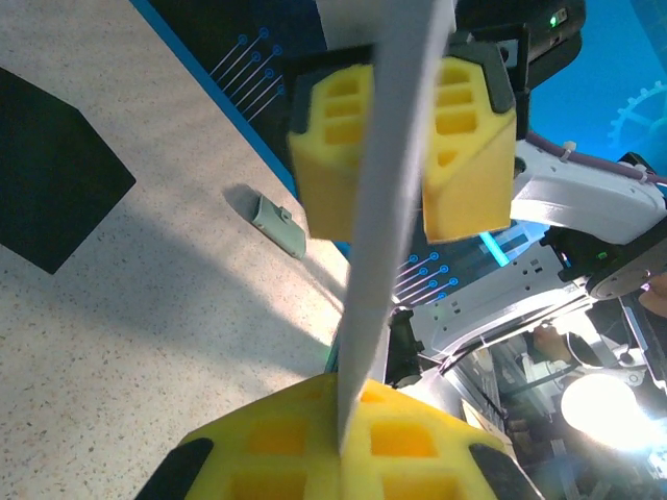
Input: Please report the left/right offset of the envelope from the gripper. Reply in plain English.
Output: 11.4in left or so.
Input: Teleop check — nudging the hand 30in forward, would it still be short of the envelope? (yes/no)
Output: no
